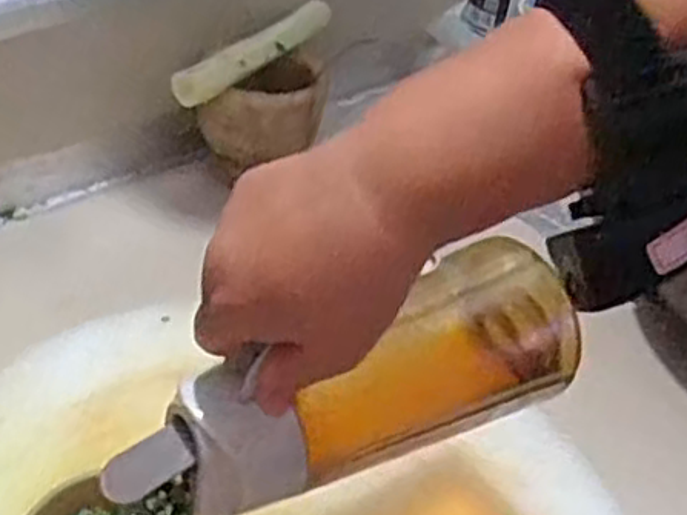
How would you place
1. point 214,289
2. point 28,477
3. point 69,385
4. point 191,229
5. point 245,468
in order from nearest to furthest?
1. point 214,289
2. point 245,468
3. point 28,477
4. point 69,385
5. point 191,229

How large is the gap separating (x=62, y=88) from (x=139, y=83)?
2.64 inches

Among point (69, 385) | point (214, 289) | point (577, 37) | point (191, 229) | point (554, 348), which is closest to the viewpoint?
point (577, 37)

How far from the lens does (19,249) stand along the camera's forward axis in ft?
2.41

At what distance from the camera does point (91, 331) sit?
636mm

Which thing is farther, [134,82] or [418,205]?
[134,82]

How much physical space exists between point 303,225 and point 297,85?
484 mm

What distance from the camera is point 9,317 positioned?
2.191 feet

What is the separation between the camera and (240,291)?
1.135ft

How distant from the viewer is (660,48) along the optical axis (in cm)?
30.7

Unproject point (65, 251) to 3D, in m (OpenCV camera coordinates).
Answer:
(-0.216, -0.005, 0.736)

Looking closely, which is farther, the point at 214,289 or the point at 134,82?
the point at 134,82

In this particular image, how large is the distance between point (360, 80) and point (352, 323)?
0.64 meters

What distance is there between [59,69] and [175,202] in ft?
0.47

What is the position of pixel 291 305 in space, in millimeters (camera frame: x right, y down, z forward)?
(-19, 17, 343)

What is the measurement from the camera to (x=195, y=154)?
86.0cm

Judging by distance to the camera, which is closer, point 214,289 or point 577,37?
point 577,37

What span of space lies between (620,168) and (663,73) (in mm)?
32

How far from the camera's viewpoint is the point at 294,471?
0.40 meters

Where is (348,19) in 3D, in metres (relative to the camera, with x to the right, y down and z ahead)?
(0.003, -0.223, 0.919)

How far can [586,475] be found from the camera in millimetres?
578

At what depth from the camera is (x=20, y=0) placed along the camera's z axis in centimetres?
67.2

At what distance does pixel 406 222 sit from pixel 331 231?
0.03 metres
